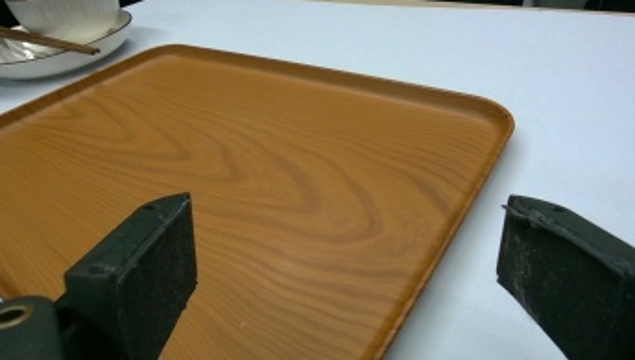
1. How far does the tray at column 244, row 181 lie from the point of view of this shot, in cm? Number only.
24.5
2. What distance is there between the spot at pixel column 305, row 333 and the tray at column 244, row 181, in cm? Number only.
11.0
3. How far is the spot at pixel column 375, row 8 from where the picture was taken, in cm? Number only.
50.6
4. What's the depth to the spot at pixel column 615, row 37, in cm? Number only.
37.0
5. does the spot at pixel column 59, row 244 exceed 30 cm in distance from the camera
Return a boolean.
false
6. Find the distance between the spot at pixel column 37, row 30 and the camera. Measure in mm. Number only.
440
